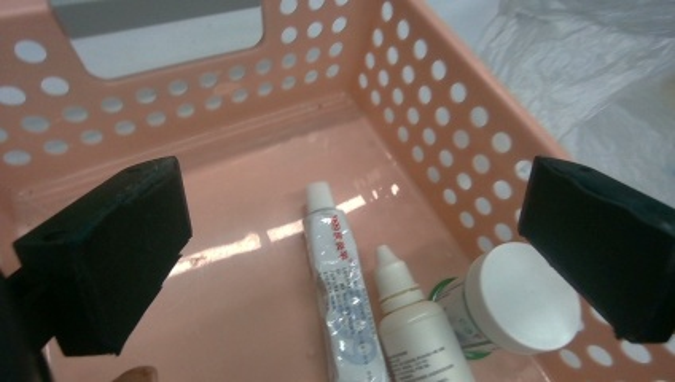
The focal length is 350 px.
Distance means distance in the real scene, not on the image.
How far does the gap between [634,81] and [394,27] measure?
0.243 meters

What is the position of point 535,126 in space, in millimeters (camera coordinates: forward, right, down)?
(133, 77, -25)

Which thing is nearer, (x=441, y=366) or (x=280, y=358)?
(x=441, y=366)

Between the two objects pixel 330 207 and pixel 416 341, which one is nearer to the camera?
pixel 416 341

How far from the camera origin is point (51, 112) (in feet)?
0.472

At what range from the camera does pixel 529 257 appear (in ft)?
0.443

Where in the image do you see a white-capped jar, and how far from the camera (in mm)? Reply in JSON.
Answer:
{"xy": [521, 298], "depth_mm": 127}

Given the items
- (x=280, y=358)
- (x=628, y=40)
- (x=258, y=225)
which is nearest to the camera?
(x=280, y=358)

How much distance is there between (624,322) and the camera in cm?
6.1

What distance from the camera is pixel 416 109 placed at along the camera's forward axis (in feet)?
0.600

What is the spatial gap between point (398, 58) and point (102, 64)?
0.140 m

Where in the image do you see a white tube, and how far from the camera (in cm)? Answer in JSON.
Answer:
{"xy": [338, 279], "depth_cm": 15.7}

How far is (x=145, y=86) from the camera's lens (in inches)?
6.25

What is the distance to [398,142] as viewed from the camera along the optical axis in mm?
205

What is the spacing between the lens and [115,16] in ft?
0.429

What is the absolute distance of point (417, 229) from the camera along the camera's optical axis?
0.638ft

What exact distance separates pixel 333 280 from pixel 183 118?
116mm

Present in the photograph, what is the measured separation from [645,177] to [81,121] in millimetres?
343

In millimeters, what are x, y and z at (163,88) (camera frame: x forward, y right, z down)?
(164, -83, -49)

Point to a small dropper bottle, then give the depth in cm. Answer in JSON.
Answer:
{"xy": [414, 319], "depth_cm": 14.1}
